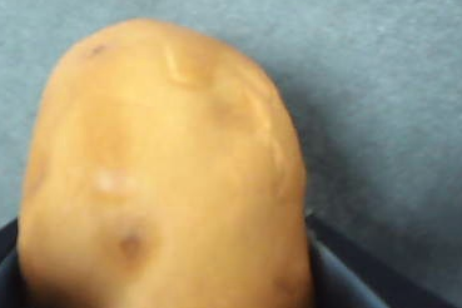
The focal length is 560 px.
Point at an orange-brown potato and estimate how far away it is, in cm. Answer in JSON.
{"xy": [167, 217], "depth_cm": 8.5}
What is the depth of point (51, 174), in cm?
9.4
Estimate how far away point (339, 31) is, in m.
0.17
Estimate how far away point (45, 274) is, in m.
0.09
